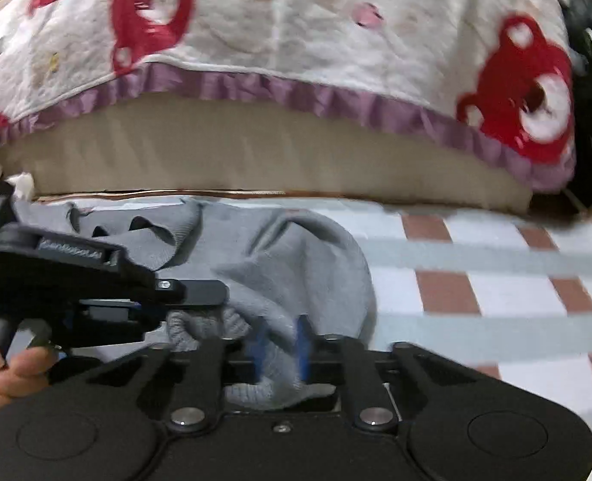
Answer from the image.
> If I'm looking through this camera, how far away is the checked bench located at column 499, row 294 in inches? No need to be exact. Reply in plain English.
The checked bench located at column 499, row 294 is at a depth of 13 inches.
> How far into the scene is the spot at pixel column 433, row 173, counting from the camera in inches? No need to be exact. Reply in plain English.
From where the picture was taken, the spot at pixel column 433, row 173 is about 18 inches away.
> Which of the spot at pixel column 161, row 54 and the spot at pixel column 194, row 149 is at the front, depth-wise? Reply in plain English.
Of the spot at pixel column 161, row 54 and the spot at pixel column 194, row 149, nearest the camera position is the spot at pixel column 161, row 54.
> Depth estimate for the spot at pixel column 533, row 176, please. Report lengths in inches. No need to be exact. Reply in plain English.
In this image, the depth of the spot at pixel column 533, row 176 is roughly 15 inches.
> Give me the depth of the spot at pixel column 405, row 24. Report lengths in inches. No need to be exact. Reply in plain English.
Measured from the camera, the spot at pixel column 405, row 24 is 13 inches away.
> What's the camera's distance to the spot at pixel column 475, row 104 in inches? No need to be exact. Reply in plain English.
The distance between the lens and the spot at pixel column 475, row 104 is 15 inches.
